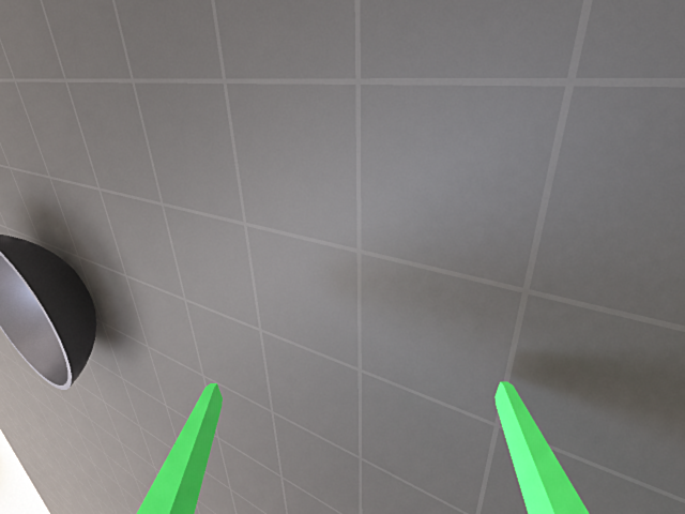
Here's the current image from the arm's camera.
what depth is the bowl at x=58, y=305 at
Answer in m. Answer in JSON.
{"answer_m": 0.197}

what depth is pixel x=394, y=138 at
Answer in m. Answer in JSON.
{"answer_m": 0.094}

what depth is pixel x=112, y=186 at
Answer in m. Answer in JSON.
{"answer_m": 0.170}

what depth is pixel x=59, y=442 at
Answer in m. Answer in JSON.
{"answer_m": 0.452}

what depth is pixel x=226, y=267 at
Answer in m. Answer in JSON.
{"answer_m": 0.150}

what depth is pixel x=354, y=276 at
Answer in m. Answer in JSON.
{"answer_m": 0.118}

